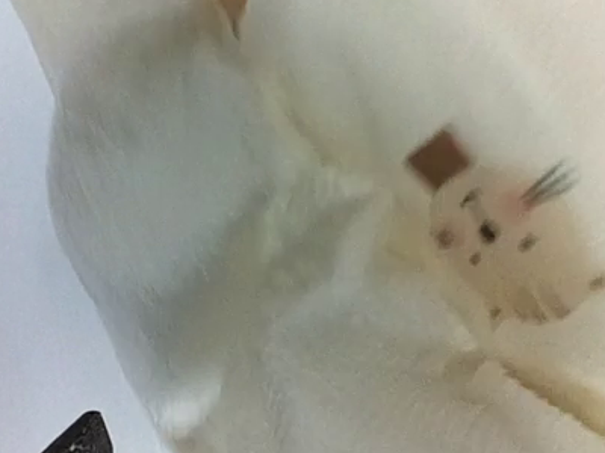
**Question:** Range to the point at (176, 390)?
[a] 11.7 centimetres
[b] 39.7 centimetres
[c] 21.6 centimetres
**Answer:** [c]

**Question:** What distance separates the point at (273, 110) from the camera?
[a] 42.7 centimetres
[b] 22.5 centimetres
**Answer:** [b]

**Question:** Report the depth value at the point at (126, 123).
[a] 132.6 centimetres
[b] 41.3 centimetres
[c] 74.0 centimetres
[d] 23.0 centimetres
**Answer:** [d]

**Question:** Not the pixel distance, the real one: how far is the point at (12, 414) from the point at (247, 237)?
[a] 15.0 centimetres
[b] 21.6 centimetres
[c] 31.0 centimetres
**Answer:** [a]

**Question:** How far from the camera would you say the point at (247, 237) is?
[a] 22.0 centimetres
[b] 10.1 centimetres
[c] 4.7 centimetres
[d] 2.1 centimetres
**Answer:** [a]

